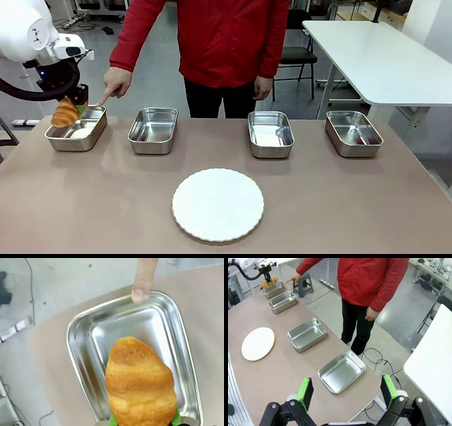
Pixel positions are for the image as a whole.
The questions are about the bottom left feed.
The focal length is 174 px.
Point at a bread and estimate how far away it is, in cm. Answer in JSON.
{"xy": [140, 388], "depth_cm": 10.6}
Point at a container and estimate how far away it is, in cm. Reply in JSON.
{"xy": [164, 334], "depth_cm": 21.7}
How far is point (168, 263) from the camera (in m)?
0.936
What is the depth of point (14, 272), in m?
1.092
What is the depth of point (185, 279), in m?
0.202
